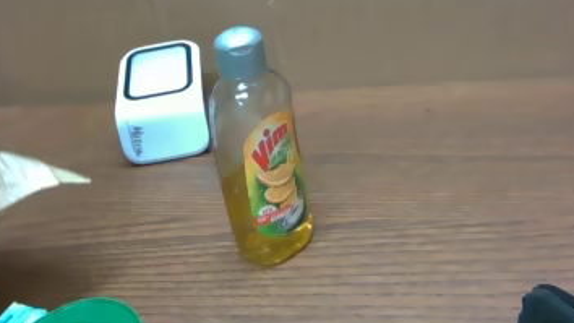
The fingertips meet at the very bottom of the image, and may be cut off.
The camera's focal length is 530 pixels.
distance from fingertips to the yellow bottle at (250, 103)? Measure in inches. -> 9.4
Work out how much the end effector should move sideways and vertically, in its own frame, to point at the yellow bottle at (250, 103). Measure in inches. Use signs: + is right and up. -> (-0.5, -2.3)
